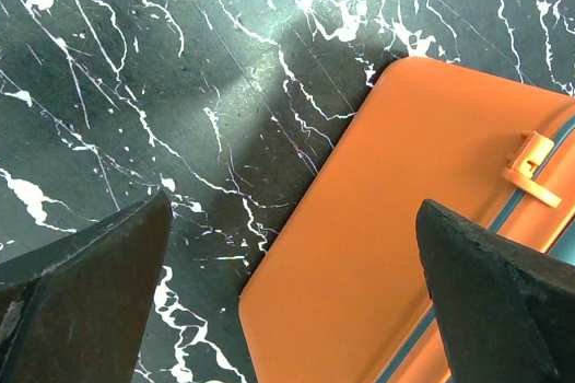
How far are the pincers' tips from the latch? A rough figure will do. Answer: roughly 3in
